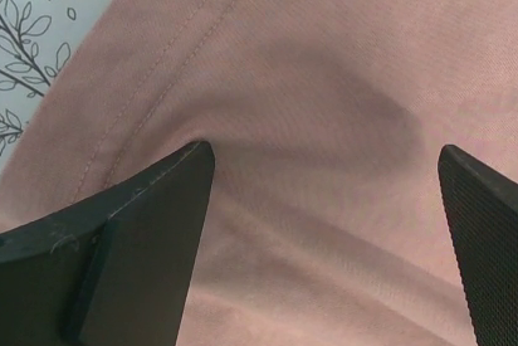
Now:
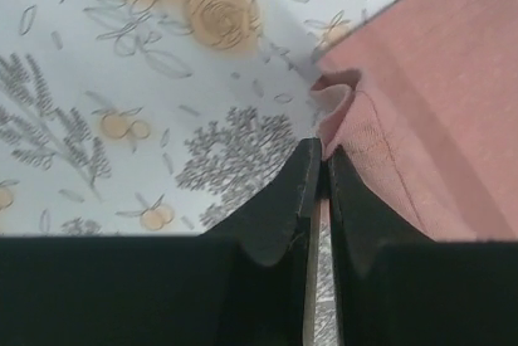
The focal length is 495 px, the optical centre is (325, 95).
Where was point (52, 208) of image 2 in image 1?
out of view
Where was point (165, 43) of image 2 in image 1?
out of view
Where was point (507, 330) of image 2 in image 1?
on the gripper
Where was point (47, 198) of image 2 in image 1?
out of view
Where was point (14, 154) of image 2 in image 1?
out of view
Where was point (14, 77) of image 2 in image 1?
out of view
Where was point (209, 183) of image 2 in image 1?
out of view
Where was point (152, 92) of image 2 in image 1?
out of view
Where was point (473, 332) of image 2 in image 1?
on the gripper
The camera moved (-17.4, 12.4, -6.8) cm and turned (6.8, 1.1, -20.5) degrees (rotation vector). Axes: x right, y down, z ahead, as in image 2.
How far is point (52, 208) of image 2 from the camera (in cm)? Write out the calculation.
Same point in image 1: out of view, so can't triangulate
Depth ≈ 22.1 cm
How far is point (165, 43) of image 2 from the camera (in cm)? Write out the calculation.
Same point in image 1: out of view, so can't triangulate
Depth ≈ 21.1 cm
